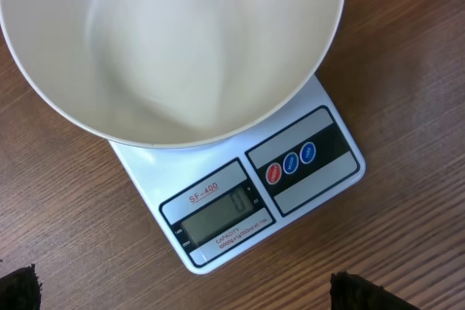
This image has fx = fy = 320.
From the image, the width of the grey display is estimated at 18 mm.
The object referred to as the grey display is roughly 51 mm long.
The image puts the scale at a depth of 228 mm.
As the crow flies, the scale seen at [226, 189] to the grey display seen at [232, 207] is 14 mm.
